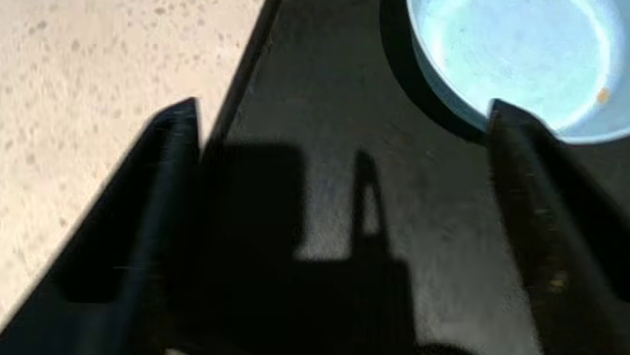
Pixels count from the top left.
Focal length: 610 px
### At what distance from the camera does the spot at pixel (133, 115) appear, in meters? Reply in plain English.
Looking through the camera, the spot at pixel (133, 115) is about 0.271 meters away.

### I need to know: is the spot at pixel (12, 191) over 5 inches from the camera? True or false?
True.

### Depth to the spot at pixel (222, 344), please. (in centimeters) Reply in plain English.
The camera sees the spot at pixel (222, 344) at a depth of 25.1 centimeters.

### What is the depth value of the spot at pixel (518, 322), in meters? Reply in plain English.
Measured from the camera, the spot at pixel (518, 322) is 0.262 meters away.

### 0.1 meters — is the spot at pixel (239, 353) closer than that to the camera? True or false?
False.

